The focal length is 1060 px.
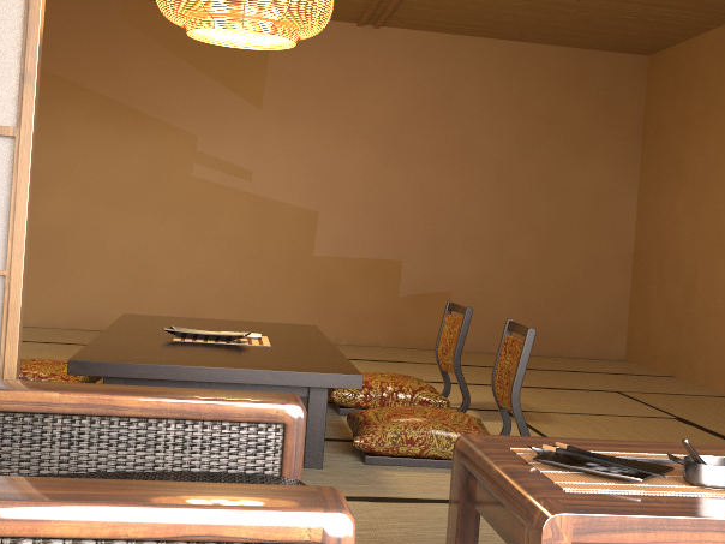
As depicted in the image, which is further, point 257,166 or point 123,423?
point 257,166

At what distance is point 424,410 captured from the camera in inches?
169

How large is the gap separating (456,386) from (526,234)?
8.12ft

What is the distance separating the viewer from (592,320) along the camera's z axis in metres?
8.59

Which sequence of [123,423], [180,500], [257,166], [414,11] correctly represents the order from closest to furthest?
1. [180,500]
2. [123,423]
3. [414,11]
4. [257,166]

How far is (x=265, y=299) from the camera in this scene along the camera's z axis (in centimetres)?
825

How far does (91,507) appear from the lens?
1.15 metres

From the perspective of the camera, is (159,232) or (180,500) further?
(159,232)

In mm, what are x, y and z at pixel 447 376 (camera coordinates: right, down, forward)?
(442, 544, 5534)

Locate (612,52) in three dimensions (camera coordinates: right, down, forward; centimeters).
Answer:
(203, -178, 853)

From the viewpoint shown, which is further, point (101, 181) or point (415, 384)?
point (101, 181)

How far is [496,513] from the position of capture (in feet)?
5.33

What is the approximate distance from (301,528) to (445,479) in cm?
267

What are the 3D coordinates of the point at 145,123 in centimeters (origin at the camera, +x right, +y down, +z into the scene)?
(-163, -112, 809)

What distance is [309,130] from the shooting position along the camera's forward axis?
825 centimetres

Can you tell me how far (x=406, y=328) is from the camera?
8403mm

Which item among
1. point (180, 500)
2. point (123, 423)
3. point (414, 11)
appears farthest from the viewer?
point (414, 11)

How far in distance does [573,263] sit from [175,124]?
10.9 feet

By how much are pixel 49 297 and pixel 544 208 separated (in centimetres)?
388

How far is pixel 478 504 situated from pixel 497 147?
6.90 m

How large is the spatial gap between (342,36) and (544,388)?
333cm

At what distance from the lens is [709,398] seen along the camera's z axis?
660cm

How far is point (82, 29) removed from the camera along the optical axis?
26.3ft
